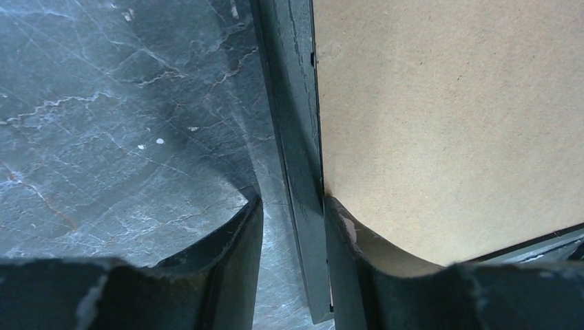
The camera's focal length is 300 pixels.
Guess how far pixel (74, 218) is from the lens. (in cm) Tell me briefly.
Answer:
12.7 cm from the camera.
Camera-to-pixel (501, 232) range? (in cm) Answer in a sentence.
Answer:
That's 23.5 cm.
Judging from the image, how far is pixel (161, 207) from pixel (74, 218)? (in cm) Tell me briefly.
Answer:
roughly 3.5 cm
